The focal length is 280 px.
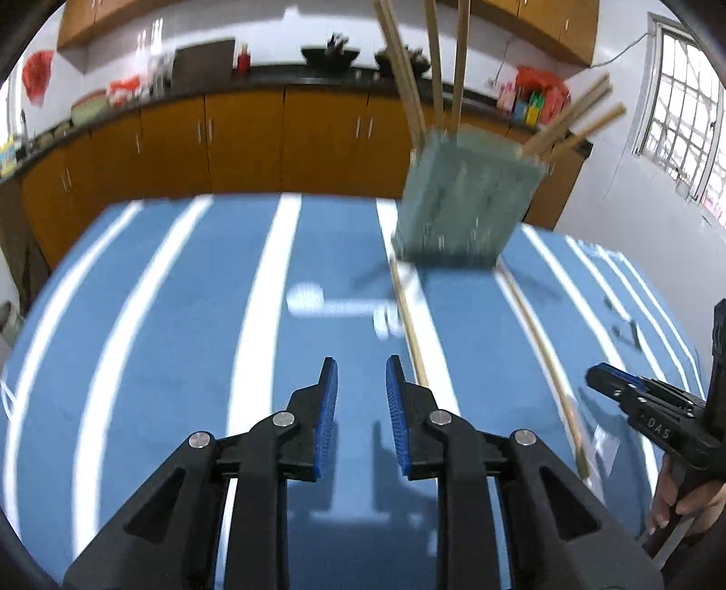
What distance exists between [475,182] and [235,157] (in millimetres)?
1311

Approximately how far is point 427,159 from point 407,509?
264 mm

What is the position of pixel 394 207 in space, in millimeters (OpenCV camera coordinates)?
(46, -127, 391)

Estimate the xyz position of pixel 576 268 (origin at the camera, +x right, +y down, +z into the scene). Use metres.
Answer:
(0.370, -0.046, 0.378)

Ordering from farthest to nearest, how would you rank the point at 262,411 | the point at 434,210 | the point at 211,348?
the point at 434,210, the point at 211,348, the point at 262,411

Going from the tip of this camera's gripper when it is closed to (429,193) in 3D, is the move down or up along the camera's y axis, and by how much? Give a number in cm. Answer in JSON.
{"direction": "up", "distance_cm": 12.6}

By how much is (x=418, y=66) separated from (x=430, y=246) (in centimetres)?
144.2

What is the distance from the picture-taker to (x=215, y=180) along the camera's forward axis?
1.220m

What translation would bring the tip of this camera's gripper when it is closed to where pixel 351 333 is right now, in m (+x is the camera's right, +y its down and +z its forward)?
(-0.008, -0.004, 0.095)

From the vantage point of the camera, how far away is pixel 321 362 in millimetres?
202

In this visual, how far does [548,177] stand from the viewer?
4.709 ft

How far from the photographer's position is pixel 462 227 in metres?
0.269

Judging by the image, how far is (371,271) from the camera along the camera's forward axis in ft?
0.932

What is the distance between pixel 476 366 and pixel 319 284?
0.520 ft

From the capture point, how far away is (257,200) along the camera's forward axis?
1.169 ft

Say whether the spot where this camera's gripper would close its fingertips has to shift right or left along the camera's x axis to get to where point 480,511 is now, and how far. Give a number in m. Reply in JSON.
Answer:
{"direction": "right", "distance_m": 0.026}

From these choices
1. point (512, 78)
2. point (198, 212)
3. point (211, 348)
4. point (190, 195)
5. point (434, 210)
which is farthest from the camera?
point (512, 78)

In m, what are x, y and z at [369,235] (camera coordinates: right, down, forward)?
(0.009, -0.071, 0.330)

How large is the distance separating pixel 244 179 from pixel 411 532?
149.3 cm

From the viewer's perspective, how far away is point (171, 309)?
0.211 meters

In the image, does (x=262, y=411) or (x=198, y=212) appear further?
(x=198, y=212)

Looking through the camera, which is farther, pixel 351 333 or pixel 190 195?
pixel 190 195

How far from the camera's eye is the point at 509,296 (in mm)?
290

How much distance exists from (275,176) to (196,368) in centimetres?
132.1

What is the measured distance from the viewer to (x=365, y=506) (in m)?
0.133

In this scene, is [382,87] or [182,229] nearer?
[182,229]

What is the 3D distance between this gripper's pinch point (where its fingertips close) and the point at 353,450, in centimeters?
7.0
